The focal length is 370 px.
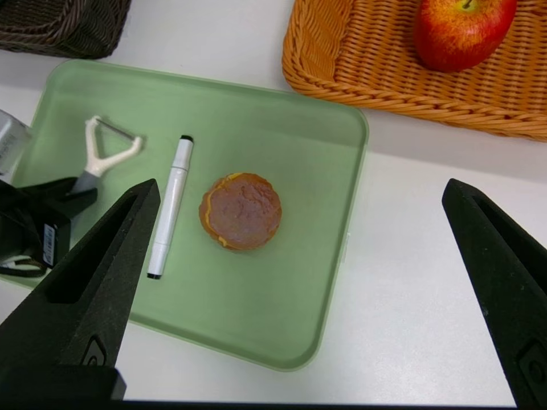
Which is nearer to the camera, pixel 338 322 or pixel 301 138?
pixel 338 322

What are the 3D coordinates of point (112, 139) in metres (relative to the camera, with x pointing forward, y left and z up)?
(0.425, 0.187, 0.076)

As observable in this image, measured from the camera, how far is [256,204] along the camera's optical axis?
0.328 meters

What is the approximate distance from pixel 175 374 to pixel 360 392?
177mm

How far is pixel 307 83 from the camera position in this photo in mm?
308

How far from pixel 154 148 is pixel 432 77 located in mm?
303

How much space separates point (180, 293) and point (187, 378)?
83 mm

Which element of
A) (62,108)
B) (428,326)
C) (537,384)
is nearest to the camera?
(537,384)

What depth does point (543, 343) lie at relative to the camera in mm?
71

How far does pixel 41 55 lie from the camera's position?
466mm

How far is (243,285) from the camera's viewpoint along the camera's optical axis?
0.368 m

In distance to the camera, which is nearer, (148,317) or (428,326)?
(428,326)

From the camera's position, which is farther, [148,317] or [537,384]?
[148,317]

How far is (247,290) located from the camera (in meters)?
0.366

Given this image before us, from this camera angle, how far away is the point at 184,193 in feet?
1.304

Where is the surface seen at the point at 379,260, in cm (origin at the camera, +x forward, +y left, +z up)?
(35.6, -10.2, -5.3)

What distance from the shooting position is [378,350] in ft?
1.113

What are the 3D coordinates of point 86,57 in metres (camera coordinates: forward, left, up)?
(0.436, 0.223, 0.176)

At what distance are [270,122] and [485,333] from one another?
11.40 inches

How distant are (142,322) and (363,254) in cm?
23.4

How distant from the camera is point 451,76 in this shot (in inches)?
14.41

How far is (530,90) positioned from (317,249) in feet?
0.829

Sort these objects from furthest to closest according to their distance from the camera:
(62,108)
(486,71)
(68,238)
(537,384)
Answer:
(62,108)
(486,71)
(68,238)
(537,384)
